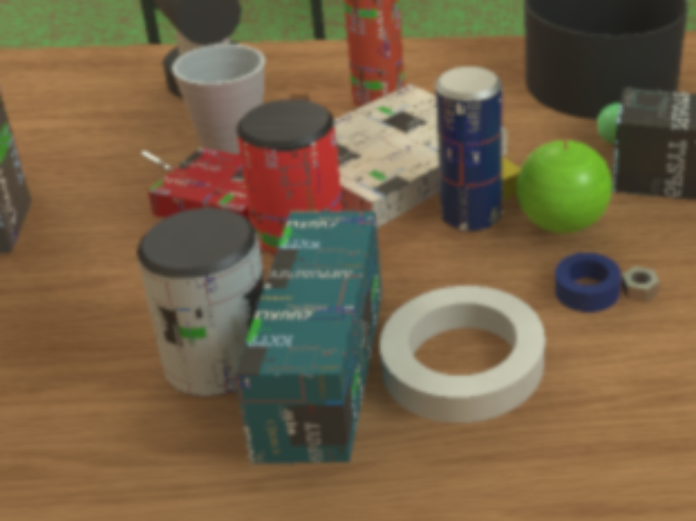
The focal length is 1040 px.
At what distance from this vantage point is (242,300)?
2.360ft

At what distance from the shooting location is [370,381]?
75.4 cm

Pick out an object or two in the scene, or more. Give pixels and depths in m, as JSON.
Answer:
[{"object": "can", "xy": [202, 296], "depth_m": 0.703}, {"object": "cup", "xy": [220, 99], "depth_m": 0.967}, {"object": "pot", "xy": [589, 5], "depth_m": 1.104}]

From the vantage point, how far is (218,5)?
104.5 cm

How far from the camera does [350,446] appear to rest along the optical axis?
69.6 cm

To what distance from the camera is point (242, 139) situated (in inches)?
32.40

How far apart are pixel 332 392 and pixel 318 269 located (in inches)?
4.10

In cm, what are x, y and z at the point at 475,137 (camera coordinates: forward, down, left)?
(81.9, -9.7, -10.0)

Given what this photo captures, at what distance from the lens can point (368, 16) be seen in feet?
3.240

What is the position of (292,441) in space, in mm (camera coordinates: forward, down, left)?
(690, 111, 31)

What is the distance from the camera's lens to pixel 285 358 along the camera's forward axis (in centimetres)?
66.6

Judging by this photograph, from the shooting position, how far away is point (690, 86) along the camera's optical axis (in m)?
1.053
